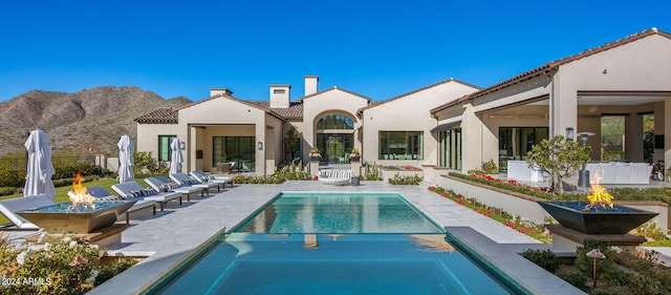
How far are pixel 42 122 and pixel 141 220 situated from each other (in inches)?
3139

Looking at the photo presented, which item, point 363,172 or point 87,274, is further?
point 363,172

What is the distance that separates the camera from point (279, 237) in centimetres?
889

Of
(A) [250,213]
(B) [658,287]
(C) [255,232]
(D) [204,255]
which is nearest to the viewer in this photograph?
(B) [658,287]

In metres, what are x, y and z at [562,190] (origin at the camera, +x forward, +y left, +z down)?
(11.60, -6.94, 1.31)

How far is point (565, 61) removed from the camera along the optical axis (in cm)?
1227

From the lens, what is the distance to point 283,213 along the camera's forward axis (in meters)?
13.0

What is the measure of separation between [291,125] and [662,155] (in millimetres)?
24060

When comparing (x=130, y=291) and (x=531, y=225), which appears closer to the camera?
(x=130, y=291)

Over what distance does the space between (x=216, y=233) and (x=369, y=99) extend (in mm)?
25219

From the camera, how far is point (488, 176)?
1536cm

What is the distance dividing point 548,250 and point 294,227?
6446 millimetres

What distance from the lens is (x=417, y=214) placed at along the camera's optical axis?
41.7 feet

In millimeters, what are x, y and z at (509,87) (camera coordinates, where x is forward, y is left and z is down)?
(15719, -7186, -2475)

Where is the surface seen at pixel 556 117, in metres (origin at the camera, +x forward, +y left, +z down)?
(12.38, -7.20, -0.99)

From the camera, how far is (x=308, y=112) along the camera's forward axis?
105 feet

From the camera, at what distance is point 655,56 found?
12.5 m

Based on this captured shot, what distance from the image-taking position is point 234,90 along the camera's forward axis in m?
39.3

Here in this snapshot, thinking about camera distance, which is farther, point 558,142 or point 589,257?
point 558,142

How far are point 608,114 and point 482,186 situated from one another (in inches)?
458

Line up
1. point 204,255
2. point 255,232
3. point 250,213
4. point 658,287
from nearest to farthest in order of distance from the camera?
point 658,287, point 204,255, point 255,232, point 250,213

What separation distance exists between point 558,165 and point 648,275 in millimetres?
6910

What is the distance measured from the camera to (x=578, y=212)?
259 inches
